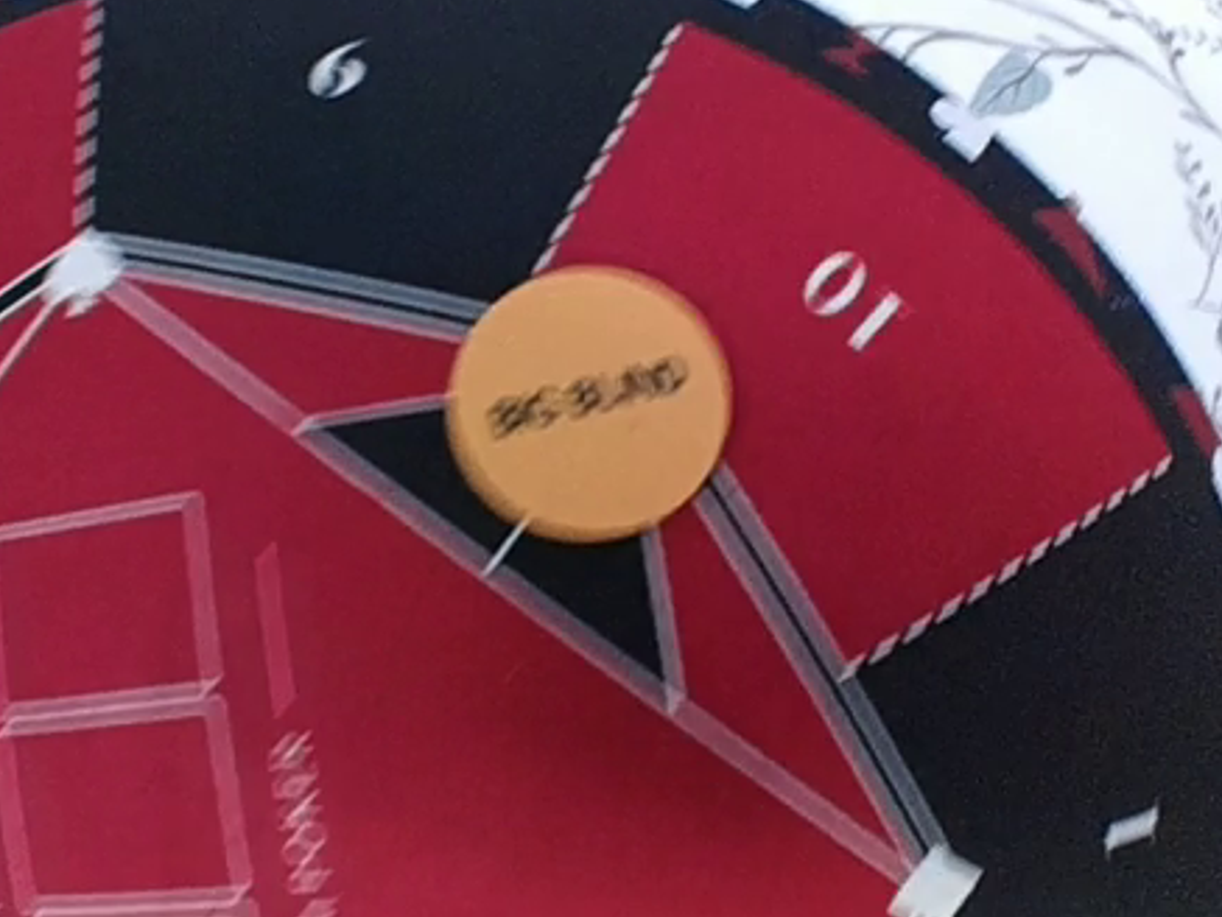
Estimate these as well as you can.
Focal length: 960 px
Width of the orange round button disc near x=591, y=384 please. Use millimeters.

49

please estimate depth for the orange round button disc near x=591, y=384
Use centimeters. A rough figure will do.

17

